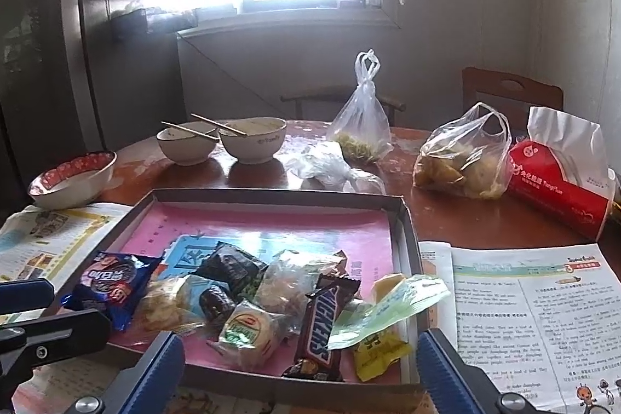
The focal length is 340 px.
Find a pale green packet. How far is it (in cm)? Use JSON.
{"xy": [417, 293], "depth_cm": 19.2}
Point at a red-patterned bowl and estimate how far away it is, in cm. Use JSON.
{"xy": [88, 179], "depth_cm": 42.6}
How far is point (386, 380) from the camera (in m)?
0.206
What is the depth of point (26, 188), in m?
0.974
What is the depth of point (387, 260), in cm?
30.7
